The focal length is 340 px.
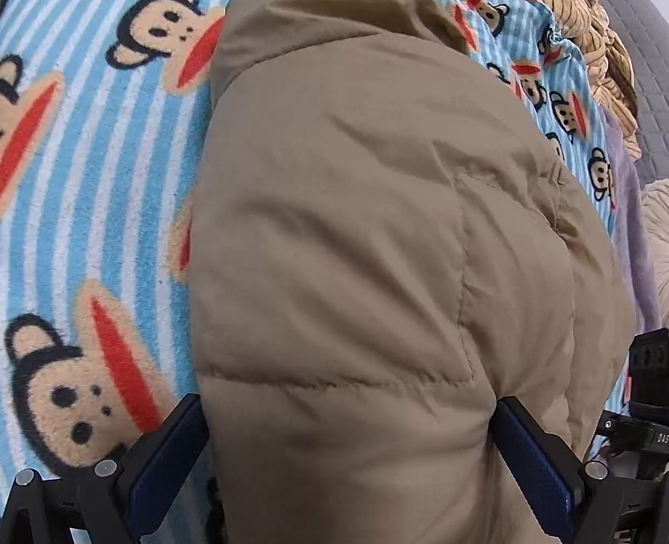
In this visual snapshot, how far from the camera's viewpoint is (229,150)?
0.318 ft

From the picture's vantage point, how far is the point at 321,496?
7.2 centimetres

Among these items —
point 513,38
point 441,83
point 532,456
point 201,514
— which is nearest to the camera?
point 532,456

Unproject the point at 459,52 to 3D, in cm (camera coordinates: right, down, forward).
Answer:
(4.4, -8.2, 9.8)

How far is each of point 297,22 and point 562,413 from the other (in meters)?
0.185

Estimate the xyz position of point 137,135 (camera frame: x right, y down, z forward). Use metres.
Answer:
(-0.088, -0.063, 0.123)

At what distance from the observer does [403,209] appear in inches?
3.09

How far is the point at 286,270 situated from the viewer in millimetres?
79

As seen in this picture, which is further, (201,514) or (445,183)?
(201,514)

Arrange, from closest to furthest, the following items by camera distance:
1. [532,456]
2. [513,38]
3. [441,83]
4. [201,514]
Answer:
[532,456] < [441,83] < [201,514] < [513,38]

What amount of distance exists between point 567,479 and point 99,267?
0.166 meters

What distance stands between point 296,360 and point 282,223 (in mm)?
33

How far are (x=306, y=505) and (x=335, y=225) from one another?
73 millimetres

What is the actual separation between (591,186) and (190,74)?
545mm

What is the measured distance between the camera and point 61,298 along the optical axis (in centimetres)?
9.8

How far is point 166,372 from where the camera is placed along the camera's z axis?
0.390 ft

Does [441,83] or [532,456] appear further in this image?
[441,83]

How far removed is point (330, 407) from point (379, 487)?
0.025 meters

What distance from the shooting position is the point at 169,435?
0.080 meters

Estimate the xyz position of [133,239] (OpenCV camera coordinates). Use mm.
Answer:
(-82, -15, 119)

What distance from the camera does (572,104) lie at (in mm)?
372

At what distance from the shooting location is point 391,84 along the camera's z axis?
87 mm
